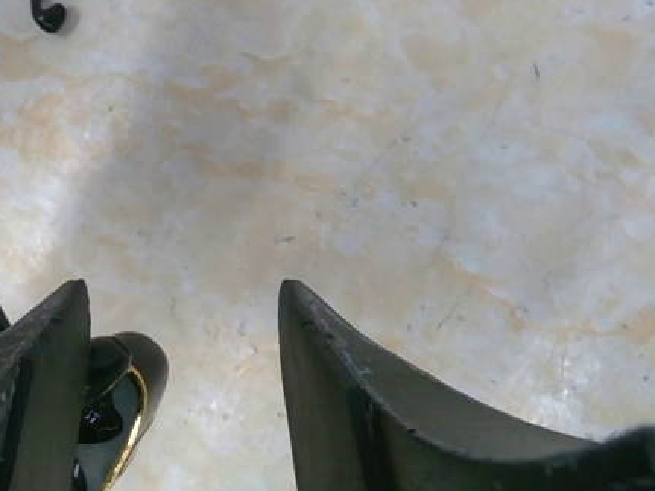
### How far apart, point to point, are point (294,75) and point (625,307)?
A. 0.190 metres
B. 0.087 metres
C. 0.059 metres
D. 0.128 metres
A.

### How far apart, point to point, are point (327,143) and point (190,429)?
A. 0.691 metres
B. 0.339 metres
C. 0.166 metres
C.

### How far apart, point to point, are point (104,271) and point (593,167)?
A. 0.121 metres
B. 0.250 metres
B.

